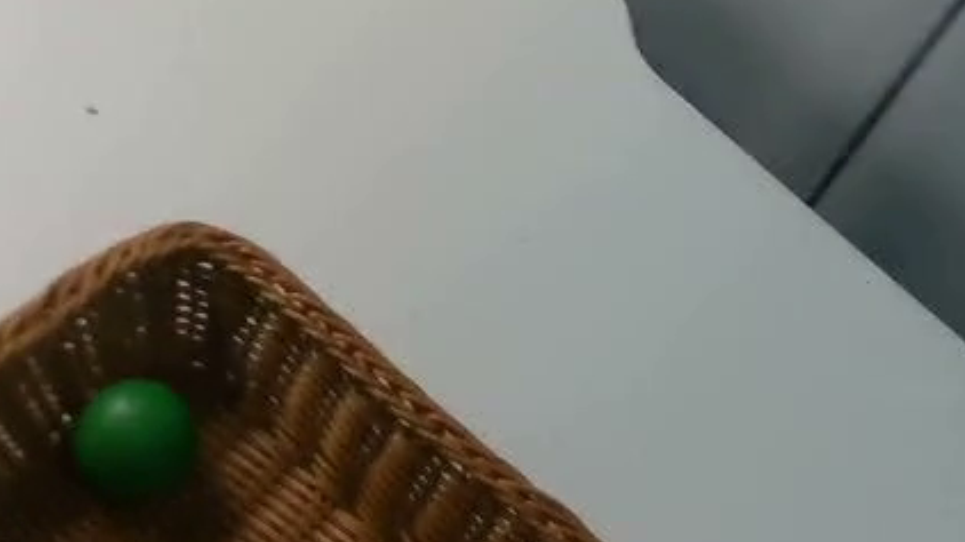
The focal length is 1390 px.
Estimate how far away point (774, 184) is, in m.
0.720
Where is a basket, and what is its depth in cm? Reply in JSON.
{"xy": [474, 474], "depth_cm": 51.8}
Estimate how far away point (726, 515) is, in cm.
61.9
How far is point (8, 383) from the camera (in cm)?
49.0
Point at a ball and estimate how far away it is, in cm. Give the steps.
Pixel: (136, 435)
Endpoints: (116, 382), (153, 495)
Size in the image = √((153 - 116)² + (495 - 382)²) = 119 px
Physical size ≈ 4.3 cm
Distance = focal length × physical size / size in the image = 1390 × 4.3 / 119 = 50.2 cm
